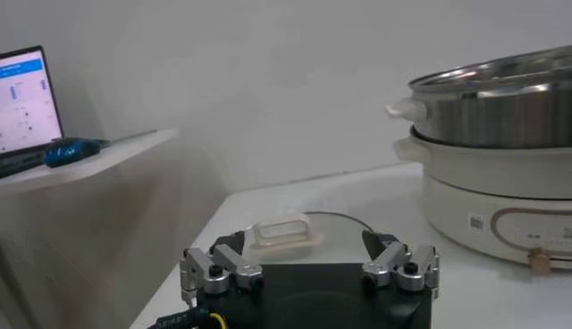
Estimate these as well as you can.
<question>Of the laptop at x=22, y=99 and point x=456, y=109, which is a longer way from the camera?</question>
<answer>The farther one is the laptop at x=22, y=99.</answer>
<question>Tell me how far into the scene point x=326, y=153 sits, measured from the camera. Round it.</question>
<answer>That's 76 centimetres.</answer>
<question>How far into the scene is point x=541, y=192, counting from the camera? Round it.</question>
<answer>That's 30 centimetres.</answer>
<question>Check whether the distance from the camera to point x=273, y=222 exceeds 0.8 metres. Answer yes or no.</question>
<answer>No.</answer>
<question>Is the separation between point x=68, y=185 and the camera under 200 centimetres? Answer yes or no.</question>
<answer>Yes.</answer>
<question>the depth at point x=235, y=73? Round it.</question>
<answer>73 centimetres from the camera.</answer>
